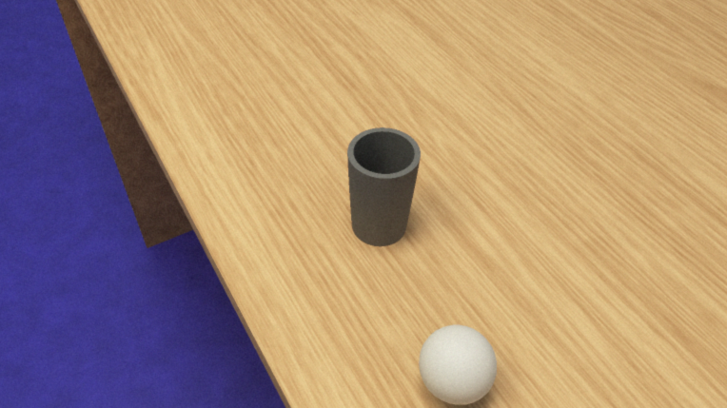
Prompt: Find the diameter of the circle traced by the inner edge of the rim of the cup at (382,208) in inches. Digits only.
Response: 2.0

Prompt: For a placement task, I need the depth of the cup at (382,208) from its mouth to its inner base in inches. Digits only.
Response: 3.6

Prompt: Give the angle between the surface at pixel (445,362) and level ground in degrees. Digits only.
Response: 36

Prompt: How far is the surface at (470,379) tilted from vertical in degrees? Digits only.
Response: 40

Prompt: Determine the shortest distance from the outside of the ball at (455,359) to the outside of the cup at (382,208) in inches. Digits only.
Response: 4.3

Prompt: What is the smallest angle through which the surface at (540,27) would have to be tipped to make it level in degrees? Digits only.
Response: 0

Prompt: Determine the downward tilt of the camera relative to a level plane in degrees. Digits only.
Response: 49

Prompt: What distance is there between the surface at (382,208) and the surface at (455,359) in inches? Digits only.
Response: 5.7

